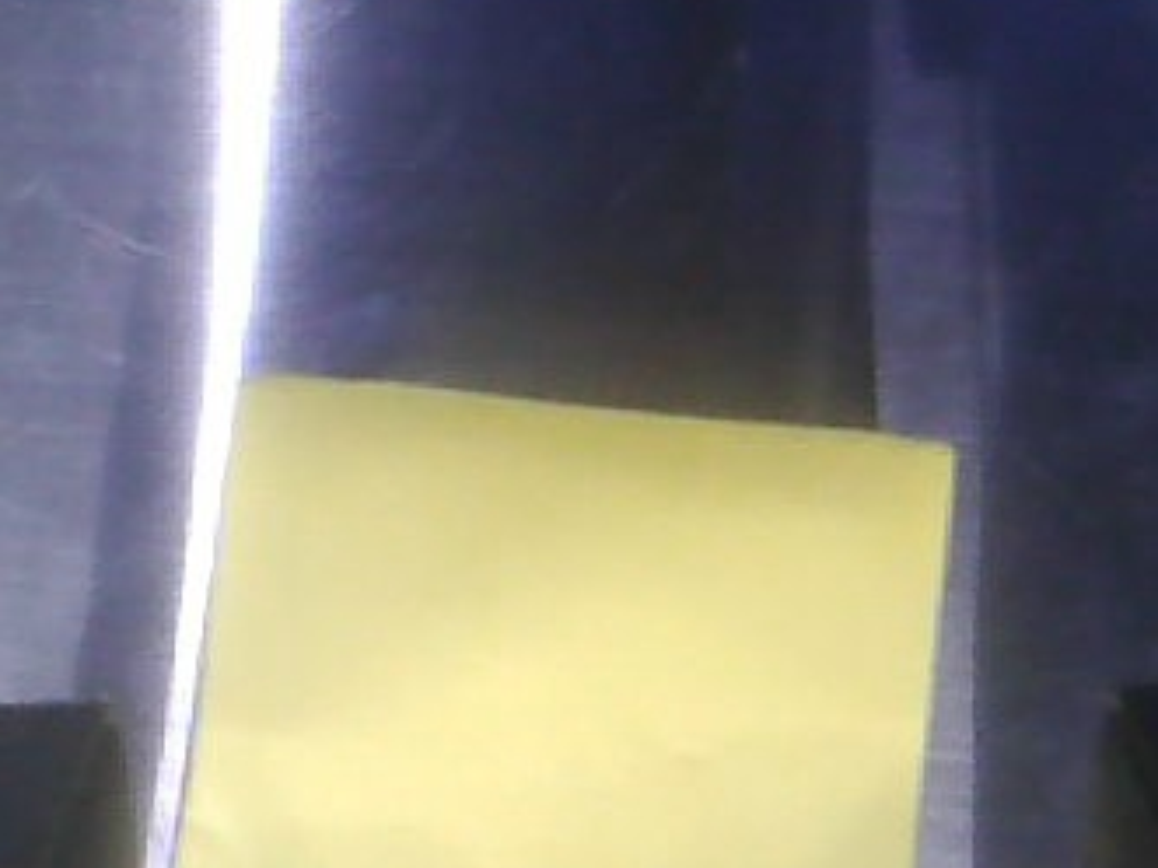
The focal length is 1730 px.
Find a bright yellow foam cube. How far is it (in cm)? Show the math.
Location: (561, 782)
Endpoints: (194, 756), (918, 828)
Size in the image = √((918 − 194)² + (828 − 756)²) = 728 px
True size ≈ 6.0 cm
Depth = focal length × true size ÷ size in the image = 1730 × 6.0 ÷ 728 = 14.3 cm
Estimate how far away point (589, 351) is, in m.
0.204
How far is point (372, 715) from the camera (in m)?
0.145
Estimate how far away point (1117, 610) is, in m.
0.200
